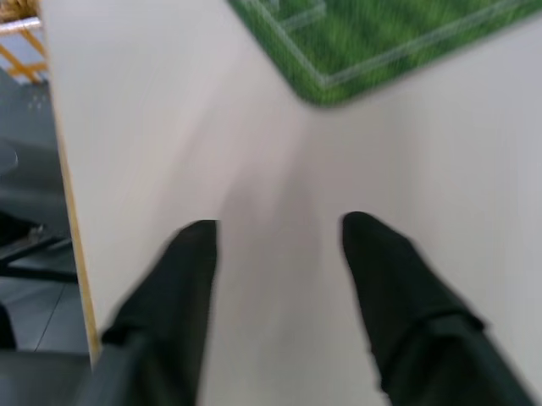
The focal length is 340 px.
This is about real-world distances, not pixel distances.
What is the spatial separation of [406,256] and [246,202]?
77mm

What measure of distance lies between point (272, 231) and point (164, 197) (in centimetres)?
5.0

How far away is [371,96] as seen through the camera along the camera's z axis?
155 millimetres

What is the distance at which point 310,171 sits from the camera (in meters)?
0.14

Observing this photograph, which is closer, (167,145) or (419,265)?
(419,265)

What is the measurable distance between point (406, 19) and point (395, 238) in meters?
0.15

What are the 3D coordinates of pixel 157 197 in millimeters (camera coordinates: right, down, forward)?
(-47, -2, 143)

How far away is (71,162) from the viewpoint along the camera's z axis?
0.15 m

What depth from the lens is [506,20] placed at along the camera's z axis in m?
0.16

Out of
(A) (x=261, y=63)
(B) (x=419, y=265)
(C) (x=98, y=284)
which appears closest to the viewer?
(B) (x=419, y=265)

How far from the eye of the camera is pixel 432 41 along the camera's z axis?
0.16 meters

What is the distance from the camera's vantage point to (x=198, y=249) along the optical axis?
0.240ft

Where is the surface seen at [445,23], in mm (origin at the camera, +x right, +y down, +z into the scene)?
(91, -91, 167)

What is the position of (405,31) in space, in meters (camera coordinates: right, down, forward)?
(0.071, -0.087, 0.168)

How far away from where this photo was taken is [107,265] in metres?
0.13

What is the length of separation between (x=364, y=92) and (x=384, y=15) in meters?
0.05

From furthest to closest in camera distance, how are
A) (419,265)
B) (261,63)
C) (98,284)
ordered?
(261,63) > (98,284) > (419,265)

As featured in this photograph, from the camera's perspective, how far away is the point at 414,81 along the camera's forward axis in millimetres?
156

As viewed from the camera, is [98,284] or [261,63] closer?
[98,284]

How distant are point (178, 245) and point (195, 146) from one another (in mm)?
84

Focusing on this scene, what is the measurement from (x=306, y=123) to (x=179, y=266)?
0.341 feet

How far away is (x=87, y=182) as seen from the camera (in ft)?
0.49
